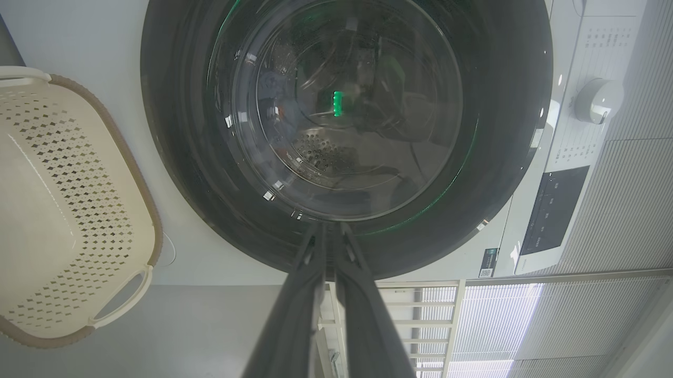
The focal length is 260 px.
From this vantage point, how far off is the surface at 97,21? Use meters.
Depth: 0.336 meters.
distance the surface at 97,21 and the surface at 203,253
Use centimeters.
~39.4 centimeters
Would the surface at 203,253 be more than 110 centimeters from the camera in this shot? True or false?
False
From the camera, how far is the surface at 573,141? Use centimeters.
The depth is 34.6 centimeters.
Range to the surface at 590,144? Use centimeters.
Close to 35.1 centimeters.
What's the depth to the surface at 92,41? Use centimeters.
Maybe 34.7 centimeters.
